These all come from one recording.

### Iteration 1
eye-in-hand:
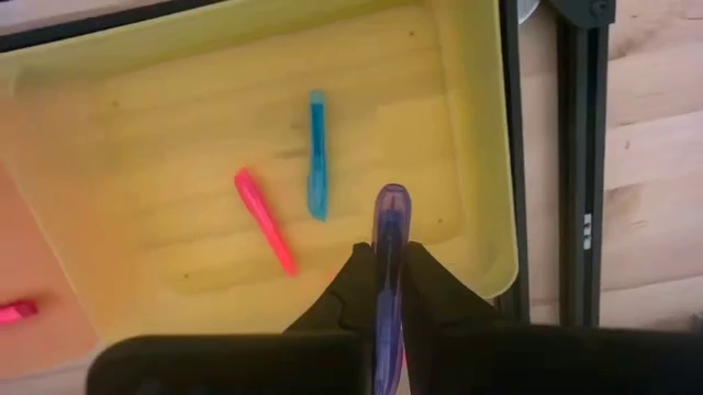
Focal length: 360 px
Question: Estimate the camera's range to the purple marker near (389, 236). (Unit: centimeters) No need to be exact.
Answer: Approximately 10 centimeters.


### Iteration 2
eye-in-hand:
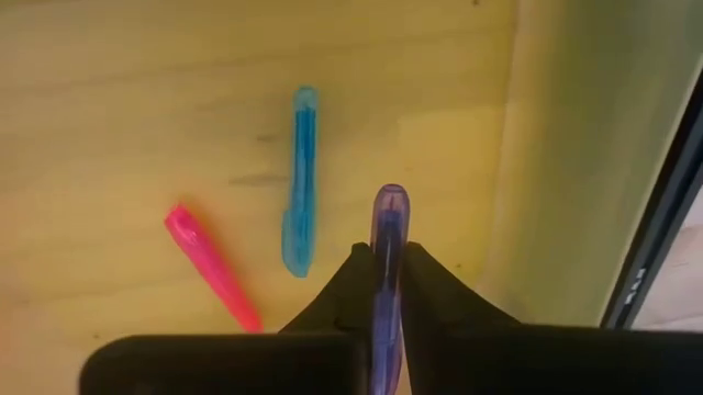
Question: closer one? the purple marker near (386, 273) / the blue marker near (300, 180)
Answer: The purple marker.

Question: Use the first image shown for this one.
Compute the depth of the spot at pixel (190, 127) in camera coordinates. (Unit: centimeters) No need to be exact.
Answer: Approximately 24 centimeters.

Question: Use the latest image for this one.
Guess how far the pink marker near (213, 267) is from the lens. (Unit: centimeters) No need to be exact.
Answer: Approximately 17 centimeters.

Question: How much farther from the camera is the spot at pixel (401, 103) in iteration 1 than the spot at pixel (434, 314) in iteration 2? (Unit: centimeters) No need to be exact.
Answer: 18 centimeters.

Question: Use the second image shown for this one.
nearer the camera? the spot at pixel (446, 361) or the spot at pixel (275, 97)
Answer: The spot at pixel (446, 361).

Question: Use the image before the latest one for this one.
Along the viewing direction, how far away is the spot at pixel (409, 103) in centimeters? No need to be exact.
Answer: Approximately 24 centimeters.

